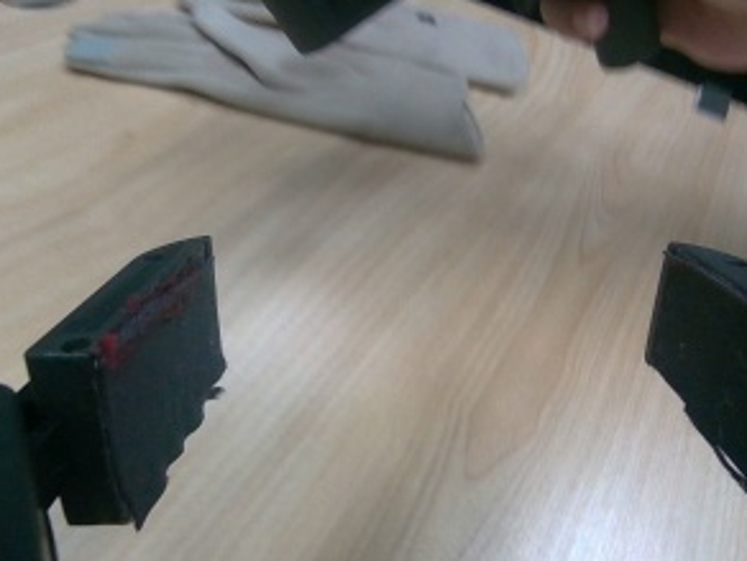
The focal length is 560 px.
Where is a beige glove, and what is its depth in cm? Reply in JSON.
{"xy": [354, 93], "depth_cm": 32.9}
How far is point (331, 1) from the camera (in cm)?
14.9
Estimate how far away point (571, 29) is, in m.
0.21
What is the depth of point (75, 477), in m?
0.07
